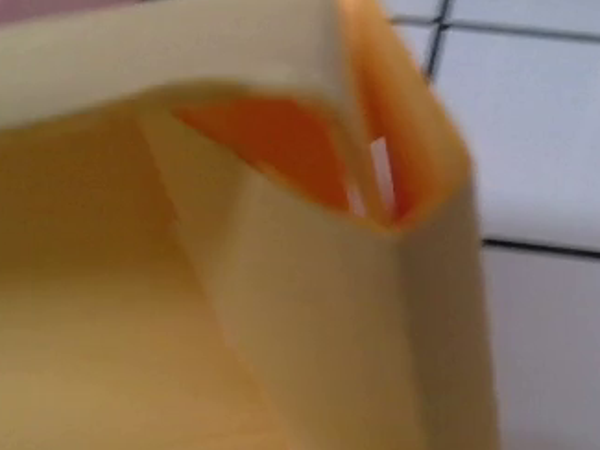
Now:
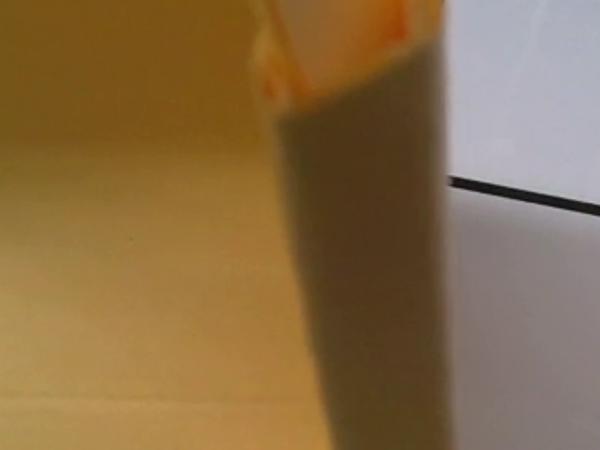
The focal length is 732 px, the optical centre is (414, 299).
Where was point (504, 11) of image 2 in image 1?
[496, 58]
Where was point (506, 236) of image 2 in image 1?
[529, 286]
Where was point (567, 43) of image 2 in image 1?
[559, 86]
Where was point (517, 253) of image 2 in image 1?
[541, 302]
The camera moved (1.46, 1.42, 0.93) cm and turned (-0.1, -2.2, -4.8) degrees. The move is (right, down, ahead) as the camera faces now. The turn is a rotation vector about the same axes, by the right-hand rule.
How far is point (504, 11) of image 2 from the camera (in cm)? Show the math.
Match in image 1: (496, 58)
Lens distortion: small
With the camera's turn undone = (496, 58) rotated by (0.1, 2.2, 4.8) degrees = (545, 64)
Shift in y = 64 - 11 = 53 px
Pixels from centre = 64 - 299 = -235 px
Depth = (focal length * move down - pixels from centre * move ahead) / shift = (732 * 1.42 - (-235) * 0.93) / 53 = (1039.44 - (-218.55)) / 53 = 1257.99 / 53 = 23.7 cm
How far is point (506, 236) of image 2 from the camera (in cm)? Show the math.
Match in image 1: (529, 286)
Lens distortion: small
With the camera's turn undone = (529, 286) rotated by (0.1, 2.2, 4.8) degrees = (559, 296)
Shift in y = 296 - 236 = 60 px
Pixels from centre = 296 - 299 = -3 px
Depth = (focal length * move down - pixels from centre * move ahead) / shift = (732 * 1.42 - (-3) * 0.93) / 60 = (1039.44 - (-2.79)) / 60 = 1042.23 / 60 = 17.4 cm
